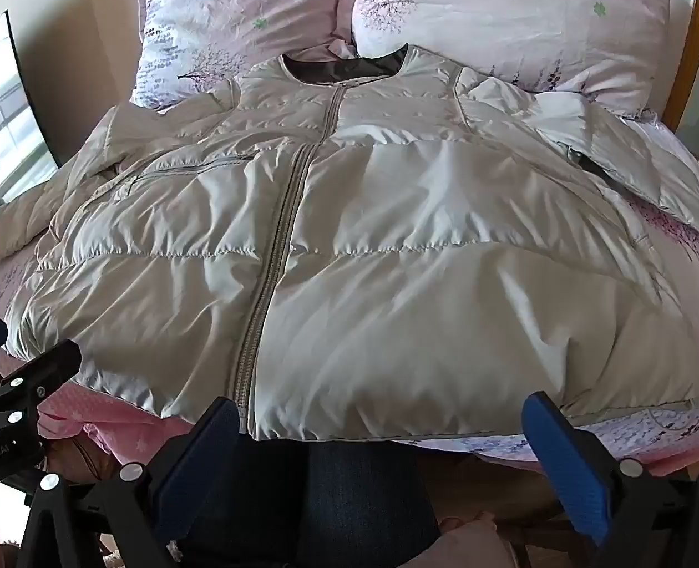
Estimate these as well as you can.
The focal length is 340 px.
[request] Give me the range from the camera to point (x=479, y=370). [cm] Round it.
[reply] about 13cm
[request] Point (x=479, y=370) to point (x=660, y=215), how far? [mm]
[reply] about 328mm
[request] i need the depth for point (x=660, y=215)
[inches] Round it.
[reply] about 10in
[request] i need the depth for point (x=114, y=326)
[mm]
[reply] about 154mm
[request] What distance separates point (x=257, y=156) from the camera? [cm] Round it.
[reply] about 25cm
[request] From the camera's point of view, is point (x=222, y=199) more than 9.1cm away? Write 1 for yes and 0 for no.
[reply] 1
